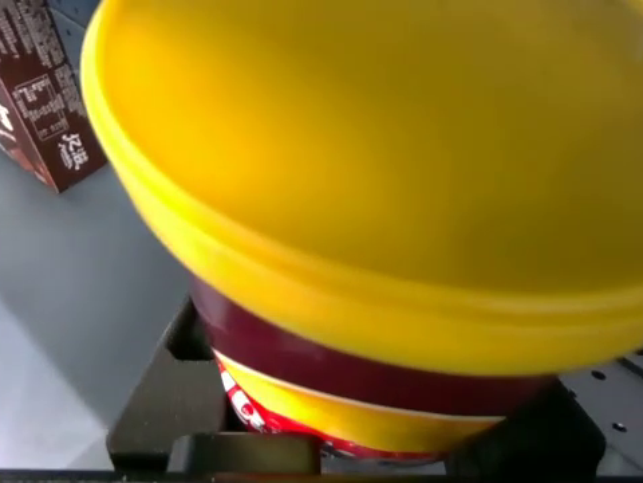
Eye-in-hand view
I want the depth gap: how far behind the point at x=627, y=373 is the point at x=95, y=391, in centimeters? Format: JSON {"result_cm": 4.8}
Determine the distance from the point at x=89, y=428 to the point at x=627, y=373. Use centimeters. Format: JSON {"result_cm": 26.1}
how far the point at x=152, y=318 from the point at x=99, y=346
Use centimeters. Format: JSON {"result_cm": 3.4}
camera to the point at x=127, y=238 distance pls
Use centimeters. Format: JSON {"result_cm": 31.4}
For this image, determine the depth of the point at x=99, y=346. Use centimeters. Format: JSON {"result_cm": 25.9}
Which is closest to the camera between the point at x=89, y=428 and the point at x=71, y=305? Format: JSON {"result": "point at x=89, y=428"}
